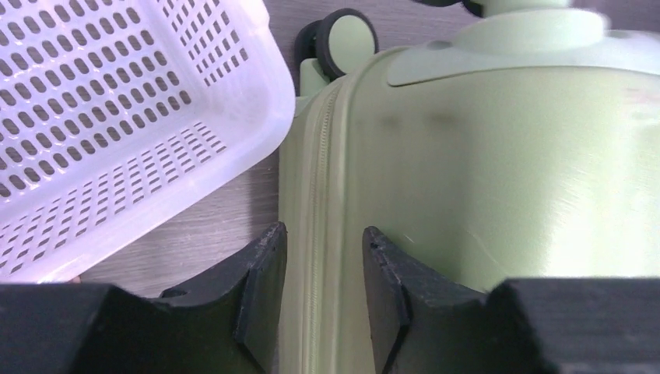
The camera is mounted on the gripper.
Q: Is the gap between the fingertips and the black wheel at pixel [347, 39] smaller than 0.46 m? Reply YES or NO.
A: YES
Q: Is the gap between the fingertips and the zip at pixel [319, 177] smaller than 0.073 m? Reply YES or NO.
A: YES
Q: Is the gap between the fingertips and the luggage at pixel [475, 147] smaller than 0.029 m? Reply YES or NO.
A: NO
